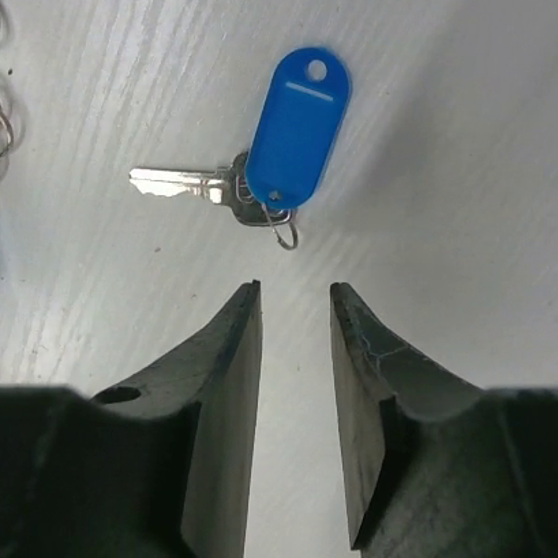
Tap the silver key at (223, 186) on its side nearest the blue tag at (310, 87). Does it scoot left or right as the camera sees it? Answer: Left.
If the robot exchanged the positions of the silver key at (223, 186) and the blue tag at (310, 87), would the blue tag at (310, 87) appear on the left or right of the silver key at (223, 186)? Answer: Left.
